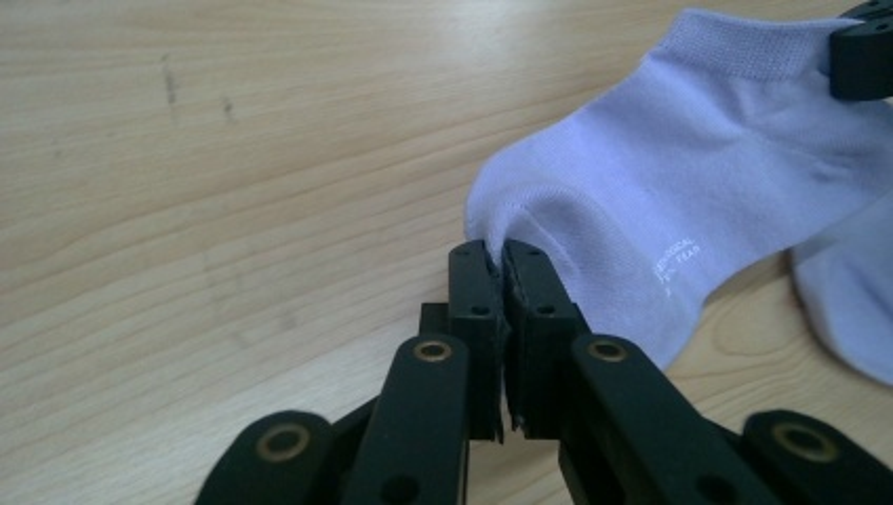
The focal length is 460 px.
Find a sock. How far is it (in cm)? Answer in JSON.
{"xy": [704, 167], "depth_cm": 16.4}
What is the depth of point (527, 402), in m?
0.080
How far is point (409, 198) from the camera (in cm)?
18.6
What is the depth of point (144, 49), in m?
0.203
